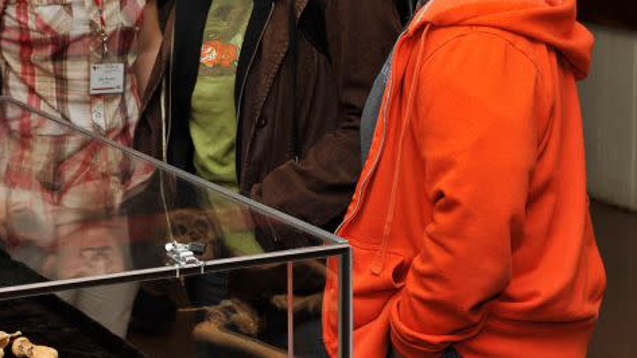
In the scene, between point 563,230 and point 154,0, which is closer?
point 563,230

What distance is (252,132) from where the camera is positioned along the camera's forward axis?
3015mm

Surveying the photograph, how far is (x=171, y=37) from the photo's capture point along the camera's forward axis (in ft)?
10.6

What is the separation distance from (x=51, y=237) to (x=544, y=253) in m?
0.75

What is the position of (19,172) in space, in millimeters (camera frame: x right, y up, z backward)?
(-556, 11, -2928)

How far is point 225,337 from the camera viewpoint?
7.32 feet

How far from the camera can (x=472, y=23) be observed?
2.34m

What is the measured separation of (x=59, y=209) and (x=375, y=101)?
55cm

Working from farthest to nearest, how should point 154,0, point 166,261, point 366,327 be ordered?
point 154,0, point 366,327, point 166,261

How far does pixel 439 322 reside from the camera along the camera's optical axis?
2.40 meters

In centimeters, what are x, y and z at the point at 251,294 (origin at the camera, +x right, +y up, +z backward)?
(-9, -16, -217)

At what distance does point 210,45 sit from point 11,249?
884 millimetres

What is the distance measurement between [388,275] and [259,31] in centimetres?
69

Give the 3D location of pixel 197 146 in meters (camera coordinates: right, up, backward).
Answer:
(-0.24, 0.07, -3.20)

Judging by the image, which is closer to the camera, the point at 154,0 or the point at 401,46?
the point at 401,46

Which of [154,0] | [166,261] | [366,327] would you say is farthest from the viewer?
[154,0]

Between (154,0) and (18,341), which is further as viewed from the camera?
(154,0)

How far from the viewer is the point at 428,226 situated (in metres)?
2.38

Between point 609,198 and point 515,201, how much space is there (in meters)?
5.78

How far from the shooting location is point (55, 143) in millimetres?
3119

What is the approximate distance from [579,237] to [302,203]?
579 millimetres

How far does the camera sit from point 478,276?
91.9 inches

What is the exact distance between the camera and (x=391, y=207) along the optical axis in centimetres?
248
